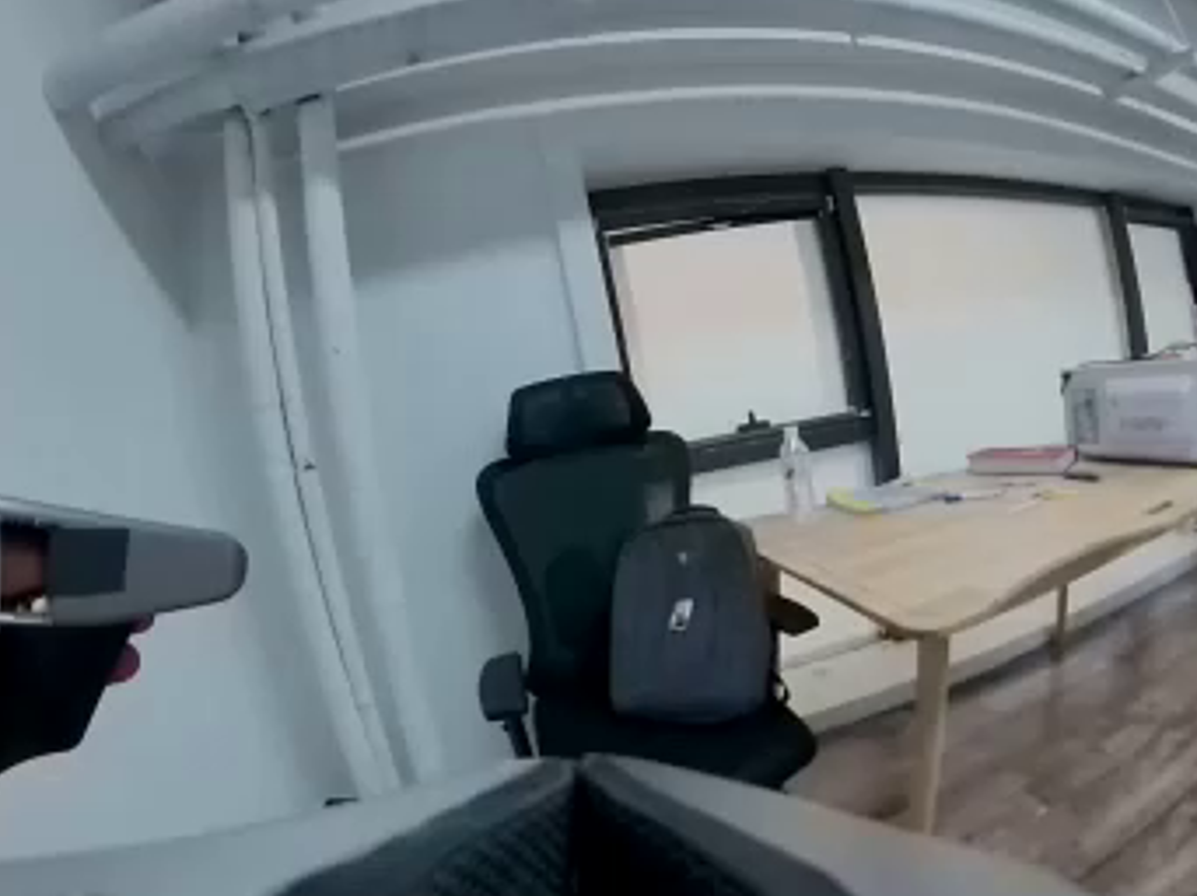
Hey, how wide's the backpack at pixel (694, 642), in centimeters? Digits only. 32.8
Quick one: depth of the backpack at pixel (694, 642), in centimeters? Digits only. 104.2
